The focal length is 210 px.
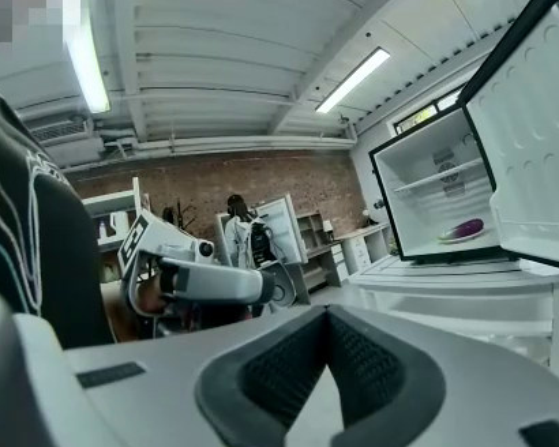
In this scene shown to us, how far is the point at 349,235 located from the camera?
10.951 feet

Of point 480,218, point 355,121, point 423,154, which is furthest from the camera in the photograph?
point 355,121

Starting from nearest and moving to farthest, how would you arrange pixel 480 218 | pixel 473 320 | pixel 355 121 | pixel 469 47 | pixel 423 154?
pixel 473 320
pixel 480 218
pixel 423 154
pixel 469 47
pixel 355 121

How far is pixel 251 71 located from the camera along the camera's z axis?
2.080 metres

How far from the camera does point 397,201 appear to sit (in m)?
0.713

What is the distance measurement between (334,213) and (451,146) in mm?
3216

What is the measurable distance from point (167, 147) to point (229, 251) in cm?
162.2

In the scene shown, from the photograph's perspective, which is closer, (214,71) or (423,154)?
(423,154)

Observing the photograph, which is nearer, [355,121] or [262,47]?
[262,47]

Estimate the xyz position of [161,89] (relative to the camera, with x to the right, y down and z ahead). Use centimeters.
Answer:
(-137.3, -141.7, 195.7)

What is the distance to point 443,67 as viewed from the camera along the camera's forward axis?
1936 mm

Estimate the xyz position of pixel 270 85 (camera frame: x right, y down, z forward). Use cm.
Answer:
(-18.7, -177.0, 237.3)

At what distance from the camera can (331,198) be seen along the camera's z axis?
3.801 meters

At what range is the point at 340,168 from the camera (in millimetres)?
4039

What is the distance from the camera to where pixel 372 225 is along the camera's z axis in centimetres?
366.1

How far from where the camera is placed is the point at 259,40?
5.374ft

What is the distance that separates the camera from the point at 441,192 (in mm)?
667

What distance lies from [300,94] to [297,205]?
176.7cm

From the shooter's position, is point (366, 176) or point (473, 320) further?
point (366, 176)

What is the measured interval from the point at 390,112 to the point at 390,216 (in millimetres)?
3427

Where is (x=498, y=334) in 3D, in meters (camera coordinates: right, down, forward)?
(0.612, 0.356, 0.353)

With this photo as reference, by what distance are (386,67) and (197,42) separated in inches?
94.43

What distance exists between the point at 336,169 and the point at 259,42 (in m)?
2.798
